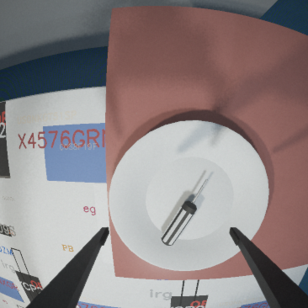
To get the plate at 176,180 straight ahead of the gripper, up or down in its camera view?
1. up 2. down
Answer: 1. up
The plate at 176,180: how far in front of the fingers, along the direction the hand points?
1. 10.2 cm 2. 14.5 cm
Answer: 1. 10.2 cm
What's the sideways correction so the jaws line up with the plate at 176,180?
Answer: 1.2 cm to the right.
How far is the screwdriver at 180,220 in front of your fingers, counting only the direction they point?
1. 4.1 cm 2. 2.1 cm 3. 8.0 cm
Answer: 3. 8.0 cm
